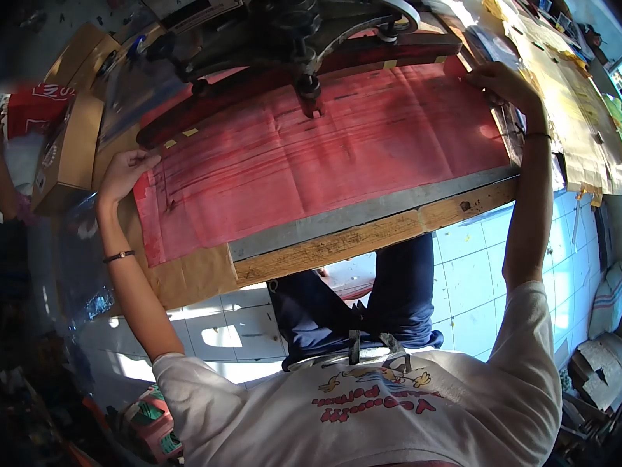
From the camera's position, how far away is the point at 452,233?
105.5 cm

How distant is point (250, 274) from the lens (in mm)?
300

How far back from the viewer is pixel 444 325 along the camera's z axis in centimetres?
102.9

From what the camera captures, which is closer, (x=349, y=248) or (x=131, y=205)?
(x=349, y=248)

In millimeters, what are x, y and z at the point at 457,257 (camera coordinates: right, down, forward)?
(743, 127, 1049)

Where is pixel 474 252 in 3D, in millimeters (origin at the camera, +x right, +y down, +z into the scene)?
(851, 102, 1030)

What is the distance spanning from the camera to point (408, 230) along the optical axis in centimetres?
27.9

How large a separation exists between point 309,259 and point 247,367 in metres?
1.112

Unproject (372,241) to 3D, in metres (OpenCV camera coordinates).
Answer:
(0.074, 0.009, 0.283)

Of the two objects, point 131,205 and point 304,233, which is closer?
point 304,233

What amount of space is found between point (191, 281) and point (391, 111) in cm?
36.9

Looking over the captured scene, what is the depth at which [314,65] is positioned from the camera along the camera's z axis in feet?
0.549

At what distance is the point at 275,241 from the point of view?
0.297m

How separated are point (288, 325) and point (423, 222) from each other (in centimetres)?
38.5

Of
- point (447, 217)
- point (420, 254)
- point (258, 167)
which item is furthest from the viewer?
point (420, 254)

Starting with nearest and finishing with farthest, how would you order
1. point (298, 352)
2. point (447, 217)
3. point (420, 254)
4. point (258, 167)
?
point (447, 217)
point (258, 167)
point (420, 254)
point (298, 352)

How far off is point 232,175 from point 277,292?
339 mm

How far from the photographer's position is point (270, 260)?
0.975ft

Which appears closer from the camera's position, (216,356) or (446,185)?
(446,185)

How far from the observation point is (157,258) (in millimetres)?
314

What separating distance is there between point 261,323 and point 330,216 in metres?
1.044

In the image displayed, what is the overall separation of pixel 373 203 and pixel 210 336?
1.274m

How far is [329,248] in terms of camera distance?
29.0 cm
